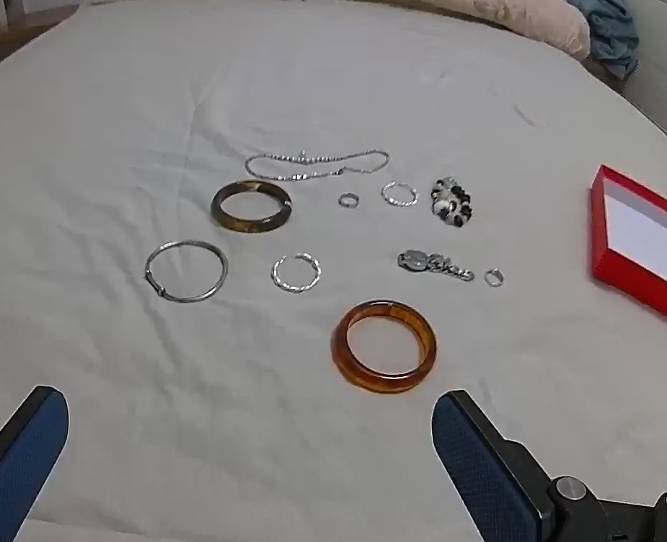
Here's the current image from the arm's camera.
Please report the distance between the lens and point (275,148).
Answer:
50.2 cm
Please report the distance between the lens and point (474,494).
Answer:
8.7 cm
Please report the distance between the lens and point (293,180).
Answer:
45.8 cm
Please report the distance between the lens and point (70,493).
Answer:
20.5 cm
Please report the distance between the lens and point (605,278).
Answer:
40.4 cm
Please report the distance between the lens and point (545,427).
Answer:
28.6 cm
